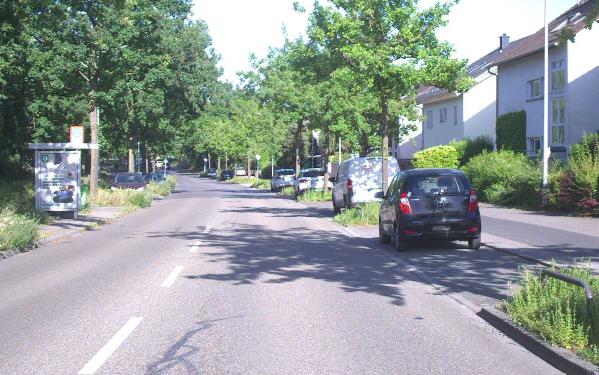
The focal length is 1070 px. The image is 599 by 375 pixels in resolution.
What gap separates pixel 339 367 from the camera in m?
8.40

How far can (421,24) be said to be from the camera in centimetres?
3041

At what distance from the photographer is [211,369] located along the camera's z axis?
8.21m

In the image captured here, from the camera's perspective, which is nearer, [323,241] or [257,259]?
[257,259]

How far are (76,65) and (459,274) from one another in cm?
3287

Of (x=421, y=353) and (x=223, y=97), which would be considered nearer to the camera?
(x=421, y=353)

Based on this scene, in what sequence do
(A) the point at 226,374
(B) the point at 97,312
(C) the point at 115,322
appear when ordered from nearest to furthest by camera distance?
(A) the point at 226,374 → (C) the point at 115,322 → (B) the point at 97,312

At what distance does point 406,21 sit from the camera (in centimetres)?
2996

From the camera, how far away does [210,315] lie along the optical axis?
36.9 feet

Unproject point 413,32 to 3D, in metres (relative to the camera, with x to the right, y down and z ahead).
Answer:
(3.21, -4.17, 29.63)

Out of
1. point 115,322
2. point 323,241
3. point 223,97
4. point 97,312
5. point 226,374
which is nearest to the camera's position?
point 226,374

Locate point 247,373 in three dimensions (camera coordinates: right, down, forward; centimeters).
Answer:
(-38, 141, 802)

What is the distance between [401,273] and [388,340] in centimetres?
663

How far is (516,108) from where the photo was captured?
57.7m

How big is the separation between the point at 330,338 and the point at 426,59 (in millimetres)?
20789

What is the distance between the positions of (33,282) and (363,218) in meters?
15.2

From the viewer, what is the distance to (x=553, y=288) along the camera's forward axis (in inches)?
412

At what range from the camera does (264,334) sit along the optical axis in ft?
32.4

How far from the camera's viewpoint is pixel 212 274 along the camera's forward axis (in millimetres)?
15499

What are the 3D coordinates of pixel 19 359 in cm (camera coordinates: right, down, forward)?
(-224, 140, 861)

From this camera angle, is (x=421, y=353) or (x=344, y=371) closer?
(x=344, y=371)

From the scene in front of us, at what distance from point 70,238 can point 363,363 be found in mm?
18066

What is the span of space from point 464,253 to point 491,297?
6.30 m
